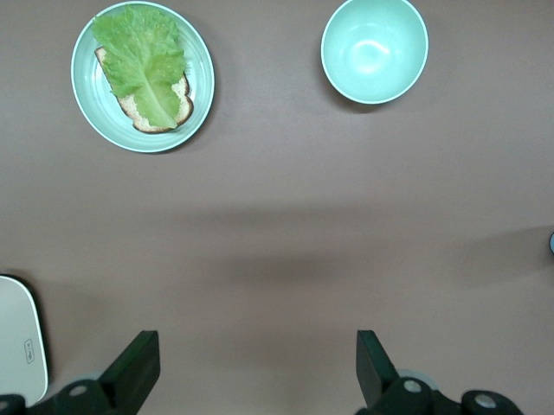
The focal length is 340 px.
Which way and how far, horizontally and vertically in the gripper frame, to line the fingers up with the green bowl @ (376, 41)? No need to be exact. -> Right: 14 cm; up: 27 cm.
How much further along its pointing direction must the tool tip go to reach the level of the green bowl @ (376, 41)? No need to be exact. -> 32 cm.
